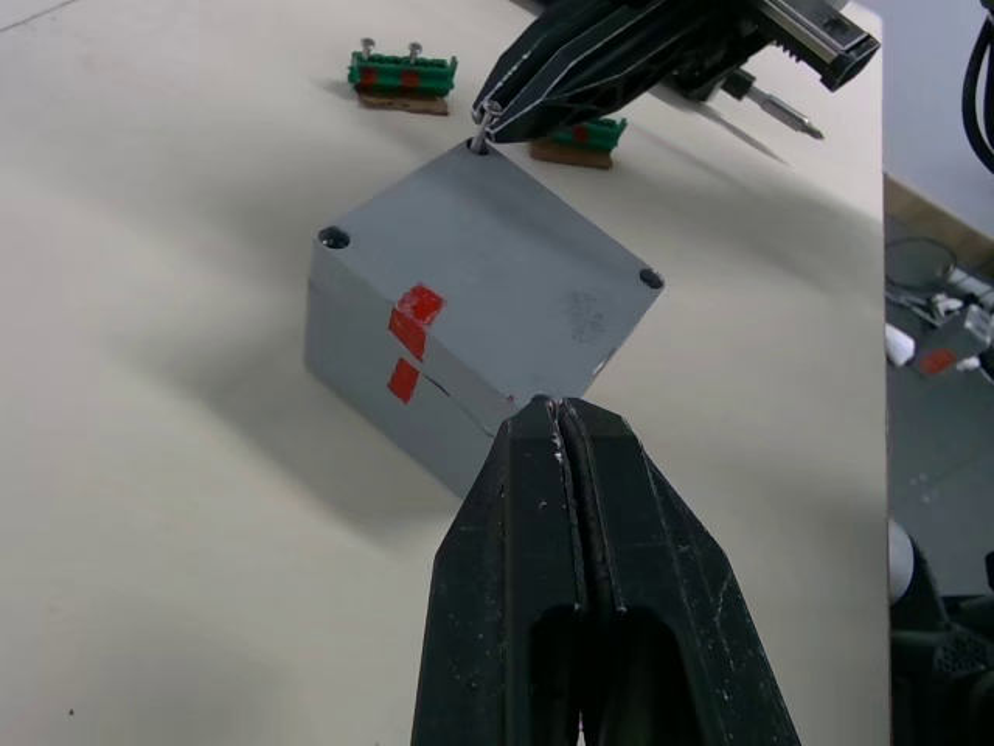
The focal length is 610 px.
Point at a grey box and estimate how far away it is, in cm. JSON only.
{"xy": [468, 296], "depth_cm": 15.6}
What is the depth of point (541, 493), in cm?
6.8
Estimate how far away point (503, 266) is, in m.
0.17
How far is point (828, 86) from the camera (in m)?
0.17
